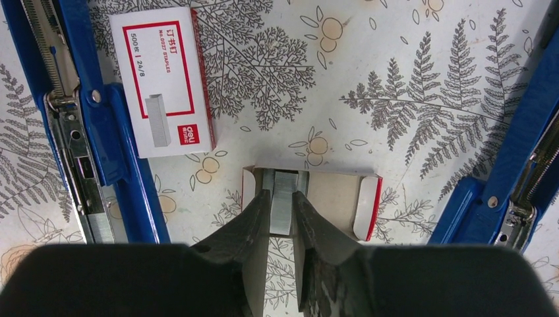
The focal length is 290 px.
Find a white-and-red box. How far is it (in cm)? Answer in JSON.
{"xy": [154, 33], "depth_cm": 13.1}
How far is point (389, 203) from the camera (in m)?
0.17
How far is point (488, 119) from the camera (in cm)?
15.4
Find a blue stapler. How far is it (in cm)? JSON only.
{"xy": [80, 104], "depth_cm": 12.3}
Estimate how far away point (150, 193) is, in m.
0.16
